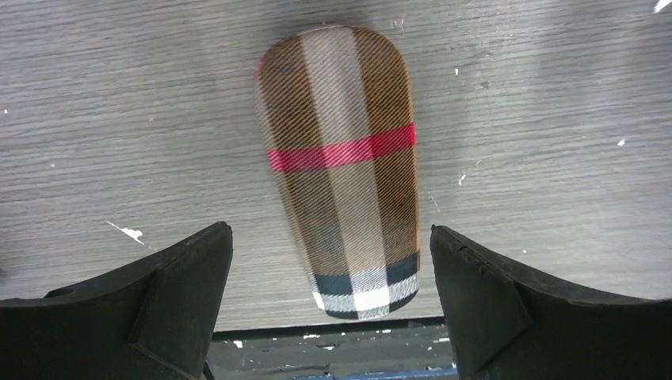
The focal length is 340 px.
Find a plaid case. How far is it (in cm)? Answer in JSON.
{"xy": [334, 107], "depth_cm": 12.1}
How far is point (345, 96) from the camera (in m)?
0.12
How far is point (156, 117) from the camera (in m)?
0.16
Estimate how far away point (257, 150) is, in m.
0.17
